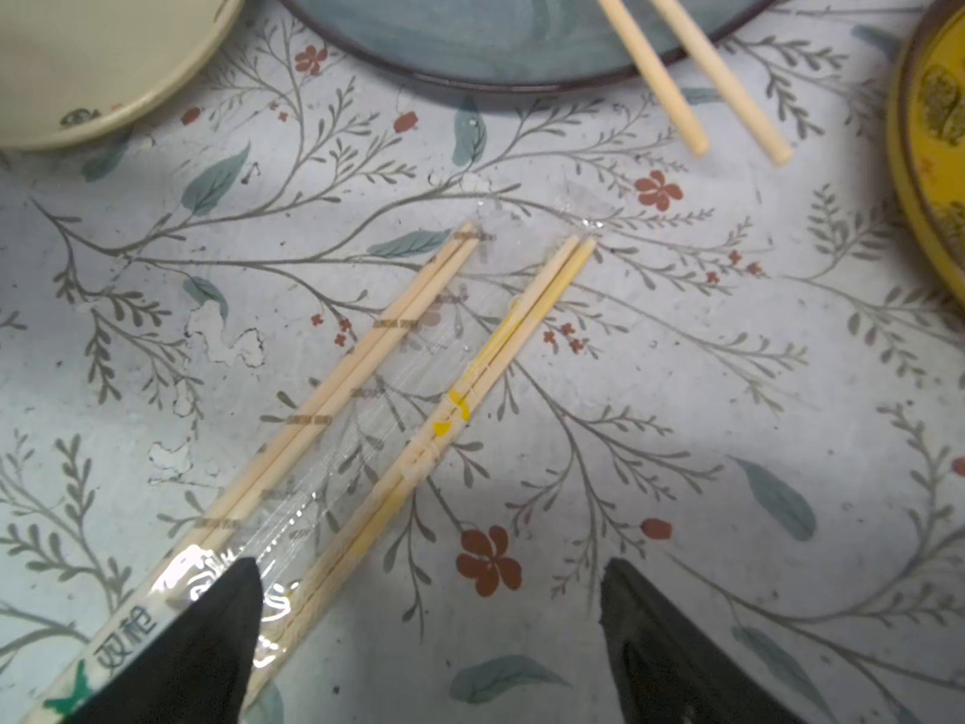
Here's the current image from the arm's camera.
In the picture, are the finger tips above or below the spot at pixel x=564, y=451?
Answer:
The finger tips appear below the spot at pixel x=564, y=451 in the picture.
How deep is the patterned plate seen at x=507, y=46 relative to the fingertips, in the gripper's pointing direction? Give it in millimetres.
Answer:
Still 100 mm.
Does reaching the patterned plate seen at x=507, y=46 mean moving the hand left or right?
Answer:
From what I can see, right.
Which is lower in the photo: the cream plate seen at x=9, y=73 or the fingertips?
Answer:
In the photo, the fingertips appear lower than the cream plate seen at x=9, y=73.
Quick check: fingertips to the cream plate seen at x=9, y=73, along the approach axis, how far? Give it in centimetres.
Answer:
About 12.5 cm.
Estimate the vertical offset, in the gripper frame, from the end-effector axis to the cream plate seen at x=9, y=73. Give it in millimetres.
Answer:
In the end effector's frame, the vertical correction needed to align with the cream plate seen at x=9, y=73 is 109 mm up.
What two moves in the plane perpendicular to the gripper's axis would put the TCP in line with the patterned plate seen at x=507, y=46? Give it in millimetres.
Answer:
The gripper should go 23 mm right and 113 mm up.
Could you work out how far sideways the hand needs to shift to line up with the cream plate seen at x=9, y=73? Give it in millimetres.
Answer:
From here, 170 mm left.
